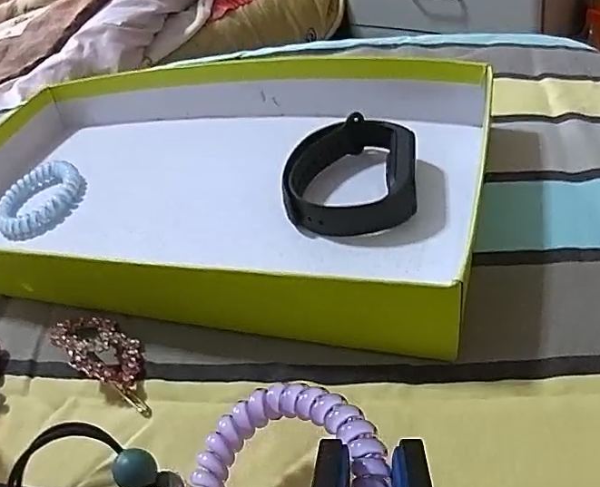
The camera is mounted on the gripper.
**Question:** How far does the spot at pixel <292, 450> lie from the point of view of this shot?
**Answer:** 0.151 m.

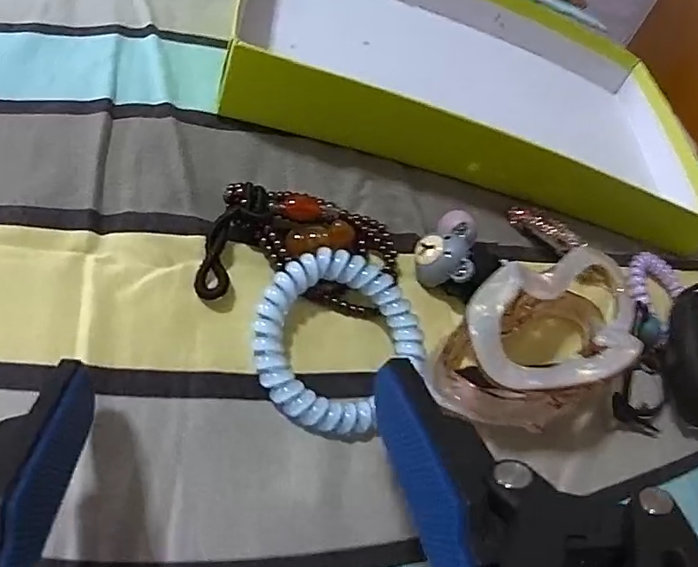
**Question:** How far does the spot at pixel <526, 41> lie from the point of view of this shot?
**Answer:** 0.312 m.

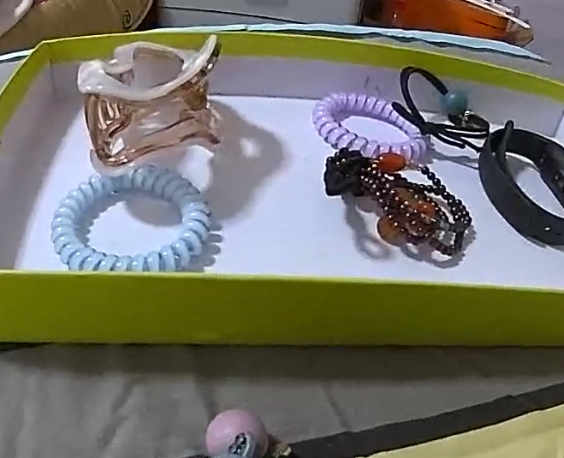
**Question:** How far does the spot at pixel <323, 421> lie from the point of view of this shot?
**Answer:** 0.134 m.

